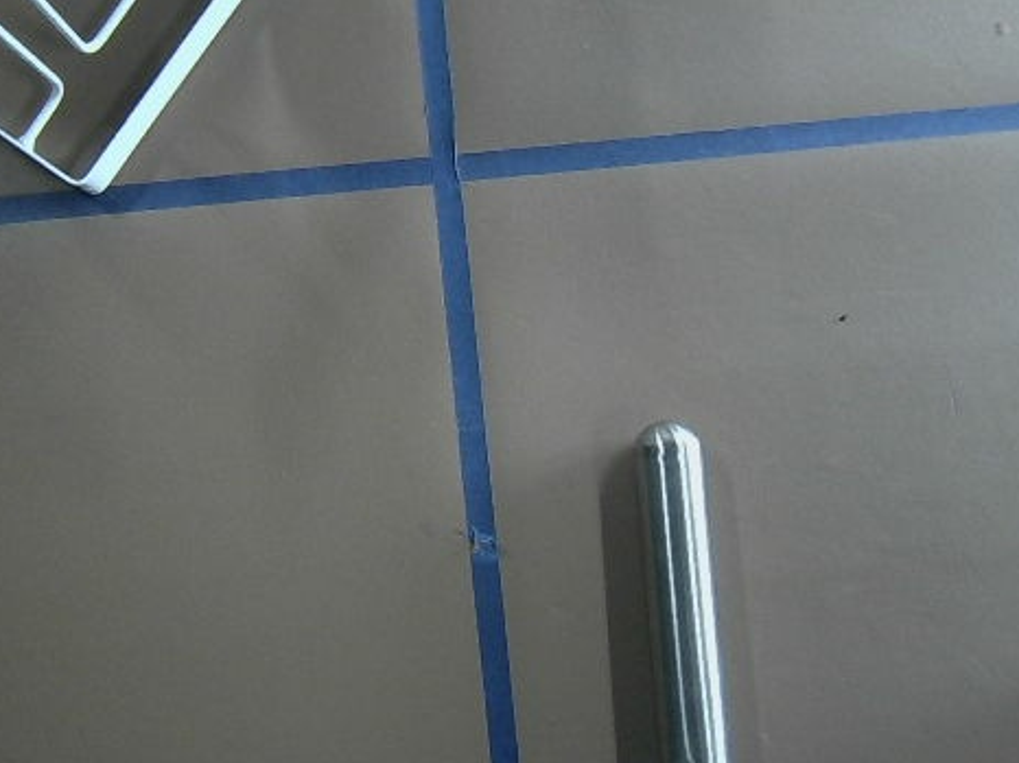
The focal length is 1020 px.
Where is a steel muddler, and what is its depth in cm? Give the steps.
Location: (689, 698)
Edges: (659, 685), (722, 679)
Size in the image = sqrt((722 - 659)^2 + (685 - 679)^2) = 63 px
True size ≈ 2.1 cm
Distance from the camera = focal length * true size / size in the image = 1020 * 2.1 / 63 = 34.0 cm
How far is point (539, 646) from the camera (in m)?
0.358
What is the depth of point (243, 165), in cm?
35.8
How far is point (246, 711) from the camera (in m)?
0.353
